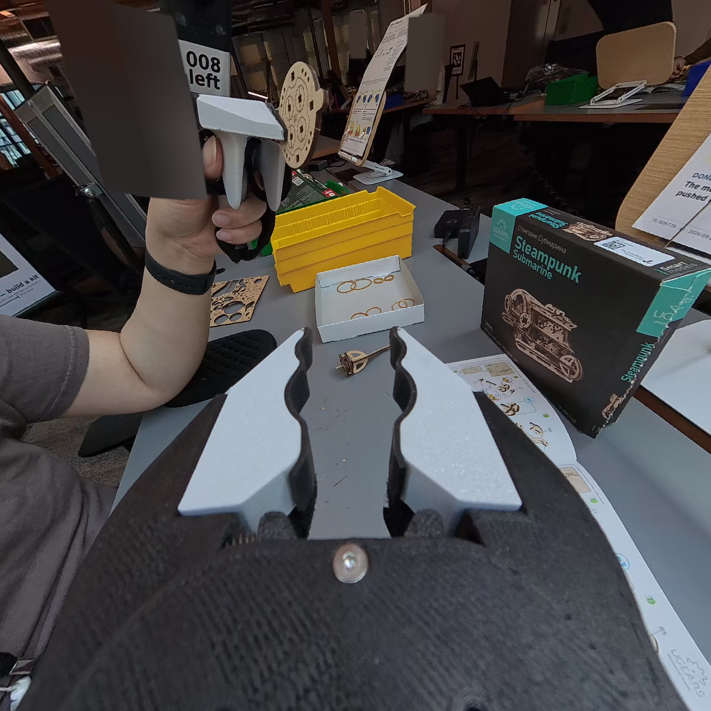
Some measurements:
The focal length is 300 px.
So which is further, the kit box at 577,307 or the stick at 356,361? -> stick
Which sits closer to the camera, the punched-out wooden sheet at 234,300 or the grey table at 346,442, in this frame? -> grey table
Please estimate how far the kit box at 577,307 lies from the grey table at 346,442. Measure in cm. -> 26.0
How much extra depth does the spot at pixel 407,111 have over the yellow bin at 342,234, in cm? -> 302.2
